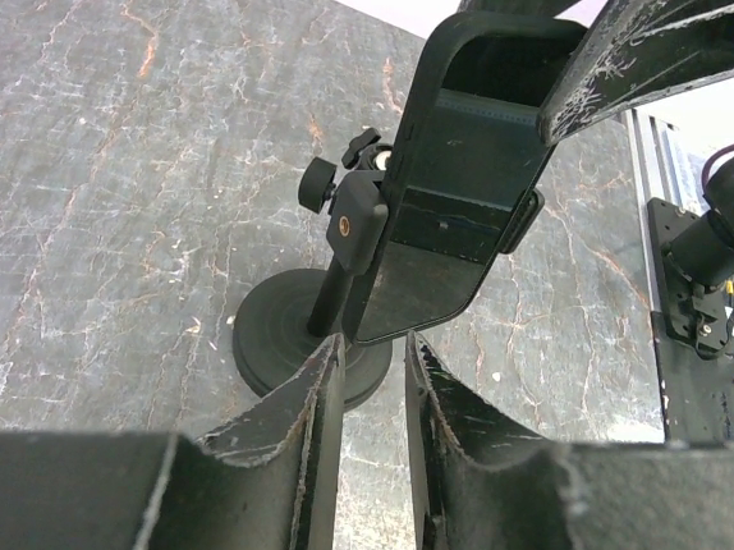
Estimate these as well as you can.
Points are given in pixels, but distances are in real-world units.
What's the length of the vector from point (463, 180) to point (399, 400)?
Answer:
8 in
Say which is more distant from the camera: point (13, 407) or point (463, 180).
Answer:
point (13, 407)
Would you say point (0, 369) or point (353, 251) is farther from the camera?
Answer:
point (0, 369)
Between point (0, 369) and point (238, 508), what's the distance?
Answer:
13 in
